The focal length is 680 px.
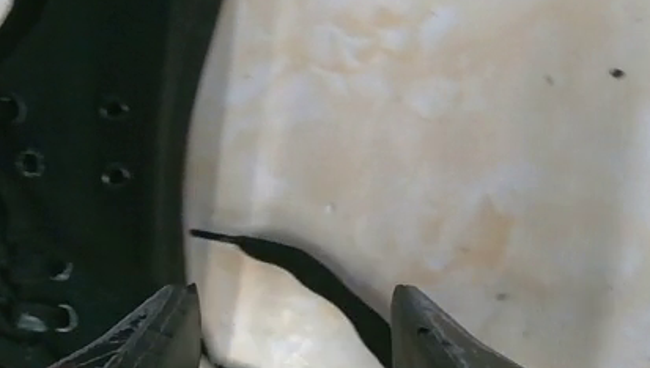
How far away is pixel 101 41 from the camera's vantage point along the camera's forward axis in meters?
0.21

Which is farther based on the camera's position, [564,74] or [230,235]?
[230,235]

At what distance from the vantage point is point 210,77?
0.25m

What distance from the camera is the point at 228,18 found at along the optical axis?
0.24 meters

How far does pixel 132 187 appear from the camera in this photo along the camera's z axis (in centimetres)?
21.0

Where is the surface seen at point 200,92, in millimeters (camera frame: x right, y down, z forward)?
(-45, -33, 247)

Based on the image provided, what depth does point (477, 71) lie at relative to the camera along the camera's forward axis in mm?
201

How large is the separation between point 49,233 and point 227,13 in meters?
0.10

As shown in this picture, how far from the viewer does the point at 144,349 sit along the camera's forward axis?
0.10 meters

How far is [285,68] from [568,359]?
127mm

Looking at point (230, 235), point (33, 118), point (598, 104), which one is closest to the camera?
point (598, 104)

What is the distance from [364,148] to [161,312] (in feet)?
0.36

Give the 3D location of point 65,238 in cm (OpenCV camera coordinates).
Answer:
(-8.1, 1.7, 20.8)

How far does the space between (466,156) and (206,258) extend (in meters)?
0.10

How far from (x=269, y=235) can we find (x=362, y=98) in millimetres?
55

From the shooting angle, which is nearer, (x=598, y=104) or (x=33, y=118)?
(x=598, y=104)

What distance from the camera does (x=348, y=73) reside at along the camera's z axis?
22.0cm

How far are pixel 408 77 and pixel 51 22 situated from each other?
0.11 m

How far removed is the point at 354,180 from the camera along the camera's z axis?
215 mm

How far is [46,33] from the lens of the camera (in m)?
0.20

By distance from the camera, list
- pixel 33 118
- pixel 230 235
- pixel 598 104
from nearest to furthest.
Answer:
pixel 598 104, pixel 33 118, pixel 230 235

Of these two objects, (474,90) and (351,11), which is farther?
(351,11)

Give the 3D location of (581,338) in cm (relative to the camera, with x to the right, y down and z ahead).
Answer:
(6.7, 4.1, 17.9)
